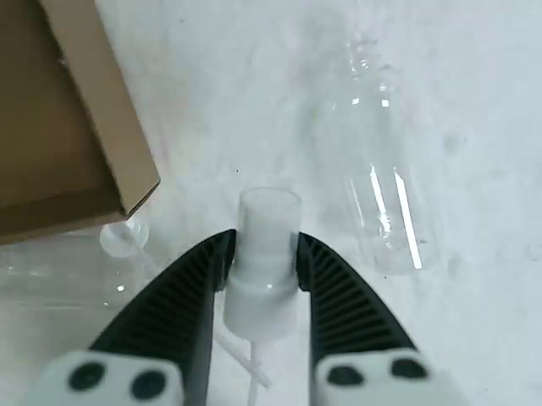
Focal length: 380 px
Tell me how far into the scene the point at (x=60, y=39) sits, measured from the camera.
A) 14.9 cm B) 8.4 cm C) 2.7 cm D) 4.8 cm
A
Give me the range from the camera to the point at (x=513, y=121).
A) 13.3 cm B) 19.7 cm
B
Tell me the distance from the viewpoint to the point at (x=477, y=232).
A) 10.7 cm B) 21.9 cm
B
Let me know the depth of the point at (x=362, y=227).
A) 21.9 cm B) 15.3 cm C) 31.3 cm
A
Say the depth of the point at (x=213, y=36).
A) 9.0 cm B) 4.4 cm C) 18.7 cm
C
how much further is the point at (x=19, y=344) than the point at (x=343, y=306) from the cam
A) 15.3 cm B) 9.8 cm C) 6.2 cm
A
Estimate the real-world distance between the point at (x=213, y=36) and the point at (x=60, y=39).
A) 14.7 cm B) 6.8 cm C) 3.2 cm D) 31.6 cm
B
